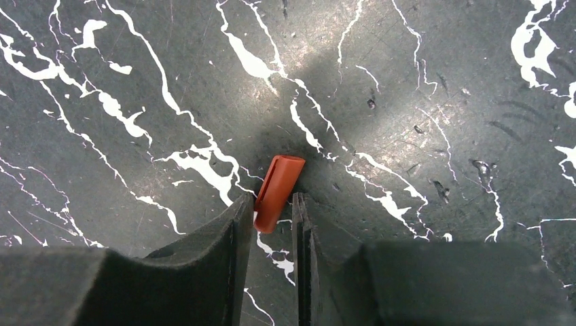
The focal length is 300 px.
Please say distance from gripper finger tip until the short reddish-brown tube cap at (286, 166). 2.2cm.
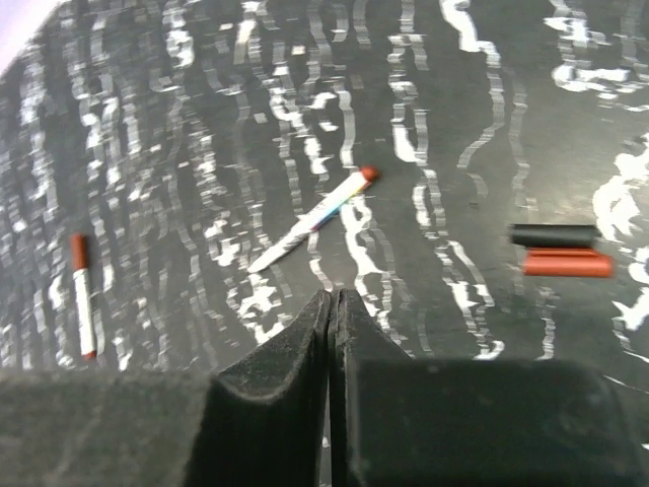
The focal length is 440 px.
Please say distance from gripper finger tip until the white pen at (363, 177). 15.3cm.
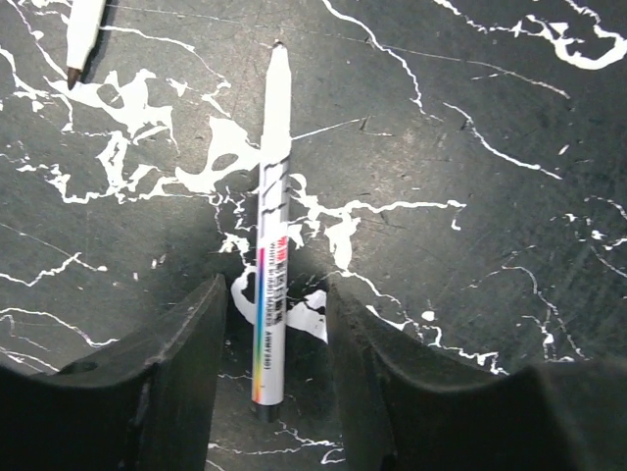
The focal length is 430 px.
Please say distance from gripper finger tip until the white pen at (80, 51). 10.0cm.
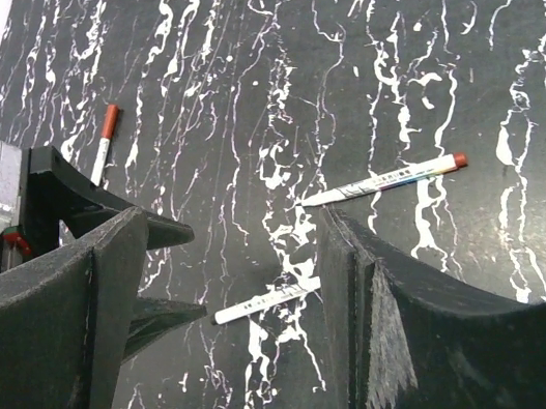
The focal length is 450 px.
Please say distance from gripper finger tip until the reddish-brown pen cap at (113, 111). 42.3cm.
